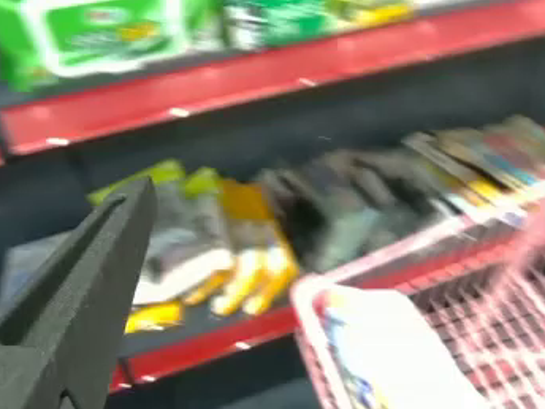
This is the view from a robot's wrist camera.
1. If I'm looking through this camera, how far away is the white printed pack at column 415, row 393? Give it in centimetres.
45.8cm
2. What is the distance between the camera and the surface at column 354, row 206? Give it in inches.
32.1in
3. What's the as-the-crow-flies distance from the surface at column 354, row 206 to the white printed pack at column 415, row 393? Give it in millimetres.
393mm
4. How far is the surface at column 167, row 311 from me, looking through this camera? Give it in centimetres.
77.9cm
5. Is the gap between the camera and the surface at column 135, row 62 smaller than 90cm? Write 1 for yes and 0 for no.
1
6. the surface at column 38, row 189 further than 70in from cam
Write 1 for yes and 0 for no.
0
